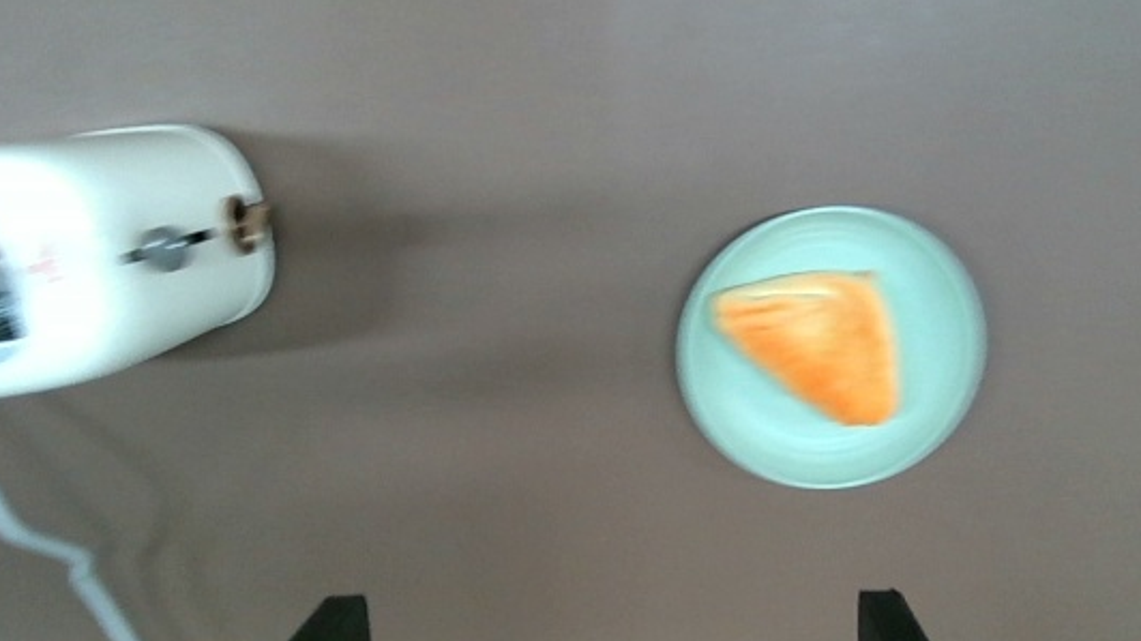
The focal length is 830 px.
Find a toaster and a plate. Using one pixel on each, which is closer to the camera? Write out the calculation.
Toaster: pixel (110, 256), depth ~ 41.5 cm
Plate: pixel (944, 348), depth ~ 56.2 cm
Compare the depths: 41.5 < 56.2
Answer: toaster
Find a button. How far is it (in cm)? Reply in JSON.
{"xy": [170, 247], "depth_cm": 43.0}
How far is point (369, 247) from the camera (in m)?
0.568
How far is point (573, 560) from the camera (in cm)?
62.4
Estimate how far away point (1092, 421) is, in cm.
58.5
